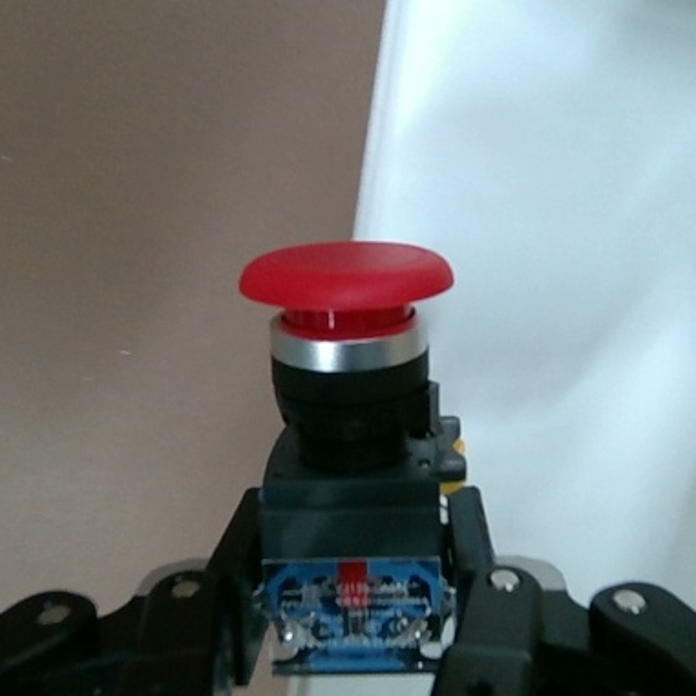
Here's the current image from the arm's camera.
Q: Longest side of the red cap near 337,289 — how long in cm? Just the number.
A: 3.7
